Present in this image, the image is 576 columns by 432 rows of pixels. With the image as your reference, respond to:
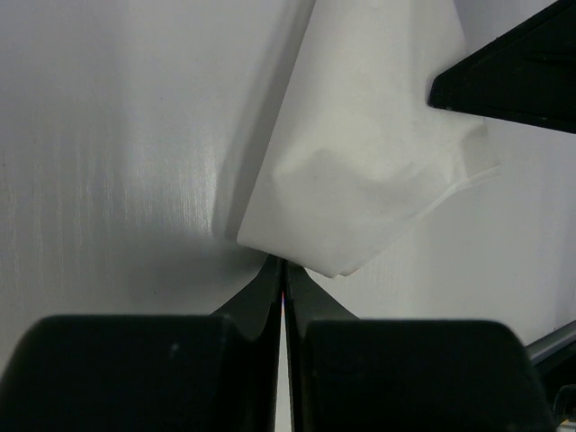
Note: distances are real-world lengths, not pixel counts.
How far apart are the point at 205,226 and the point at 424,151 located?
0.321 feet

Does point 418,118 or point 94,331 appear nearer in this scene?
point 94,331

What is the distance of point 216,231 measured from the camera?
13.8cm

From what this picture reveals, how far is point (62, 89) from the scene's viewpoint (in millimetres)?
106

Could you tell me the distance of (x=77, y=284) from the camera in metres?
0.114

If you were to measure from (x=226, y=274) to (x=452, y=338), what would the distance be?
0.382 feet

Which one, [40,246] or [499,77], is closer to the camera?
[40,246]

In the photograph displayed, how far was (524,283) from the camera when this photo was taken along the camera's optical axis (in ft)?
0.930

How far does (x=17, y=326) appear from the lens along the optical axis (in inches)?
4.20

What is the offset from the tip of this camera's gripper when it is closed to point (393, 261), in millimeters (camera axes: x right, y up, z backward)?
(61, -6, -46)

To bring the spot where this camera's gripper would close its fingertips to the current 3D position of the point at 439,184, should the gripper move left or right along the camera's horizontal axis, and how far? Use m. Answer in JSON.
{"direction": "right", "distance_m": 0.071}

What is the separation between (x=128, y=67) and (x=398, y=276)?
0.164 m

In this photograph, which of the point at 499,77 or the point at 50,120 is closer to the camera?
the point at 50,120

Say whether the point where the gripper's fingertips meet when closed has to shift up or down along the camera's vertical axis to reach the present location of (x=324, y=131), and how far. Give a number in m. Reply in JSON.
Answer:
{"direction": "up", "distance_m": 0.051}

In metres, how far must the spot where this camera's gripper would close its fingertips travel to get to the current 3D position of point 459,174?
0.091

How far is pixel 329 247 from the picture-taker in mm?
136

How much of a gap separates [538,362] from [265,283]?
0.322 meters

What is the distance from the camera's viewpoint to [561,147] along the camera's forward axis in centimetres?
28.8

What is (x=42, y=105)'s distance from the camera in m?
0.103

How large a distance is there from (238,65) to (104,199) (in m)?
0.069

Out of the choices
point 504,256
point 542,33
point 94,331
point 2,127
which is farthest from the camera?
point 504,256

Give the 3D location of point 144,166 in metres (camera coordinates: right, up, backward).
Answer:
(-0.050, 0.017, -0.121)

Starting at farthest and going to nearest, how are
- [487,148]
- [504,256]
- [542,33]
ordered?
1. [504,256]
2. [487,148]
3. [542,33]

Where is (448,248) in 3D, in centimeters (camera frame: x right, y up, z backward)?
(10.0, -1.9, -22.1)

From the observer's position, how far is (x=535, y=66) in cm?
13.2

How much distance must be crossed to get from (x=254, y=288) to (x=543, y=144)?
10.93 inches

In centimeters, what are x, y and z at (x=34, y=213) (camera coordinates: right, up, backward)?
(-7.7, 0.1, -10.6)
